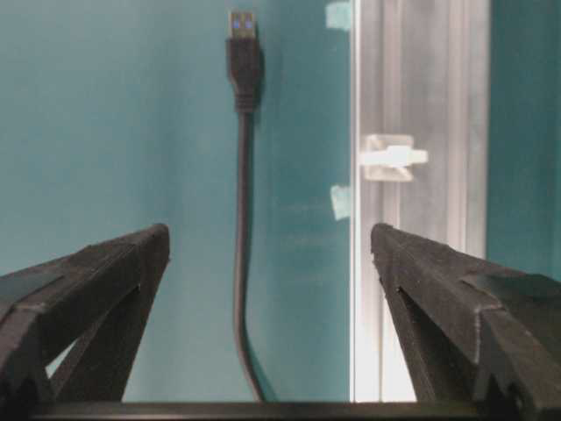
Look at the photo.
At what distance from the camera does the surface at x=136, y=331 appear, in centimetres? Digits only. 13.2
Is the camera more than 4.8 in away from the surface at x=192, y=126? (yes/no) Yes.
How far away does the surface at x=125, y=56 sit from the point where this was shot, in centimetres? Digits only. 28.2
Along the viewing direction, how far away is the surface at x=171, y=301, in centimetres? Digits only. 29.5
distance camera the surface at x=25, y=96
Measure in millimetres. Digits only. 284
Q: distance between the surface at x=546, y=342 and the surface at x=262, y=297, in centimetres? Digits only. 22.1
